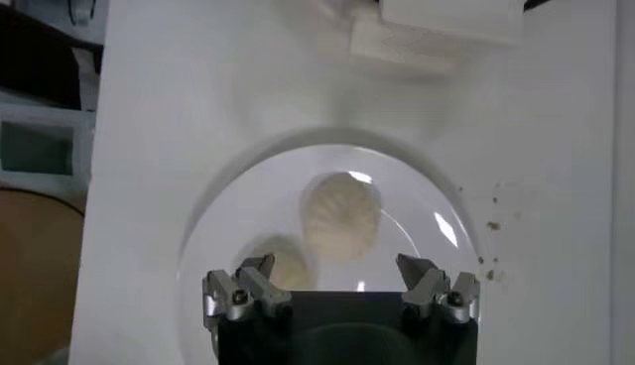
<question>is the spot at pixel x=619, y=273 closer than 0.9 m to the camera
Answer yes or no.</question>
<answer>Yes</answer>
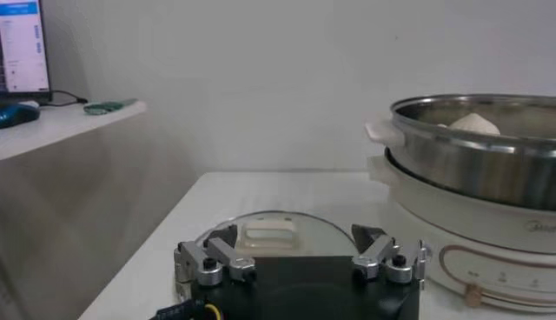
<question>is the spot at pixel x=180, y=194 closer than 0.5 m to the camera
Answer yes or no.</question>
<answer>No</answer>
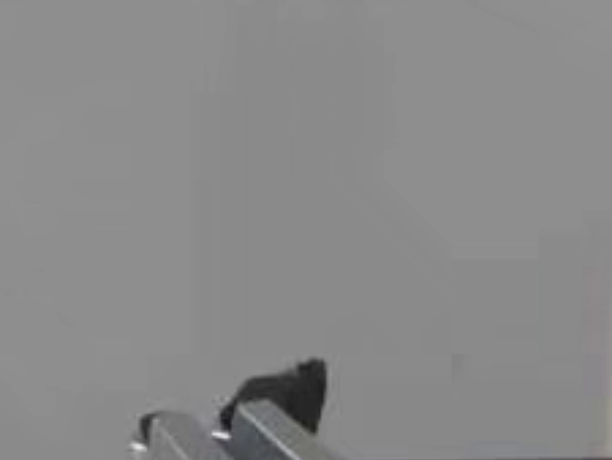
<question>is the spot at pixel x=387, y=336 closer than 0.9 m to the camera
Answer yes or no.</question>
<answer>Yes</answer>
